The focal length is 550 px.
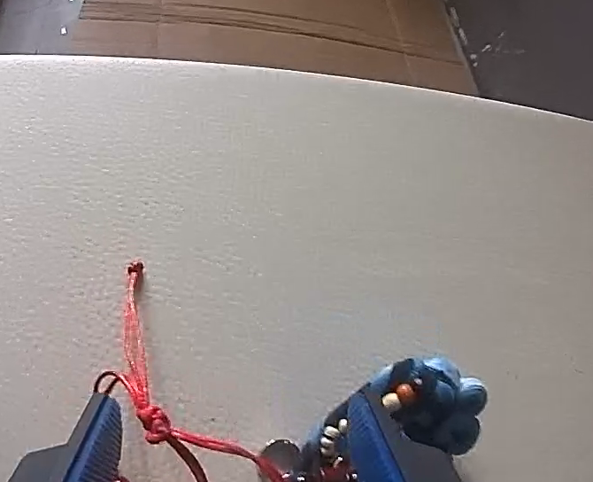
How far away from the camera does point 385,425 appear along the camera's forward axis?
4.05 inches

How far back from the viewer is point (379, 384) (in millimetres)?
145

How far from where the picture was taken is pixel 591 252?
21.8 centimetres

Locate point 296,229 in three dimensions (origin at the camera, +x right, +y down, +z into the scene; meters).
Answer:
(0.000, -0.004, 0.182)

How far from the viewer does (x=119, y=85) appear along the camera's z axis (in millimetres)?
187

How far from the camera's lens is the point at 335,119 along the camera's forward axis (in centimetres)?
20.7

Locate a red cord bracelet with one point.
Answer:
[188,446]

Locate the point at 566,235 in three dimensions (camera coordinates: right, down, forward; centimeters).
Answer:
(11.9, -0.3, 21.8)

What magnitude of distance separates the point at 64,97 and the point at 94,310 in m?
0.081

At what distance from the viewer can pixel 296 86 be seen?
0.209 meters

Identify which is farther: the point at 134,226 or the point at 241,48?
the point at 241,48

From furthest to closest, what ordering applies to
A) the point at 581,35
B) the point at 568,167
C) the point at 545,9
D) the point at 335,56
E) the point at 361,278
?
the point at 335,56
the point at 545,9
the point at 581,35
the point at 568,167
the point at 361,278

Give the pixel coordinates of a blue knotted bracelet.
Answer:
(431, 402)

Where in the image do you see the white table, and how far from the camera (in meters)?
(148, 148), 0.179 meters

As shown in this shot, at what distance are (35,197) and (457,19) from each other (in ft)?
3.353

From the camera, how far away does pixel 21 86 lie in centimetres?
17.5

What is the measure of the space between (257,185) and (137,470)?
100mm

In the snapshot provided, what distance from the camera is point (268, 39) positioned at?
2.777ft

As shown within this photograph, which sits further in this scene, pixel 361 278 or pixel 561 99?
pixel 561 99

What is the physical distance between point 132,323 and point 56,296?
2.5 cm
